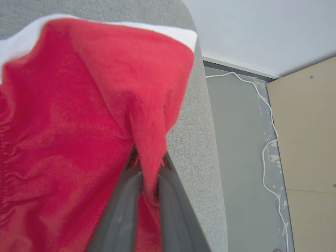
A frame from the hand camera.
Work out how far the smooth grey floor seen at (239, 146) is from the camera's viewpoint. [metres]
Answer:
Looks like 0.86 metres.
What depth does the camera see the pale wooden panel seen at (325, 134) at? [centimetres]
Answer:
82 centimetres or so.
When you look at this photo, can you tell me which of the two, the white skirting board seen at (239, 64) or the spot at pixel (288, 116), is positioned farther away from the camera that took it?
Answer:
That's the spot at pixel (288, 116).
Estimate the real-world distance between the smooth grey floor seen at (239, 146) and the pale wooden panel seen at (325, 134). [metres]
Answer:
They're about 0.39 metres apart.
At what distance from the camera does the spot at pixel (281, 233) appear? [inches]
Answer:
Roughly 35 inches from the viewpoint.
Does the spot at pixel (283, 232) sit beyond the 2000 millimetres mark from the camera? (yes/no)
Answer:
no
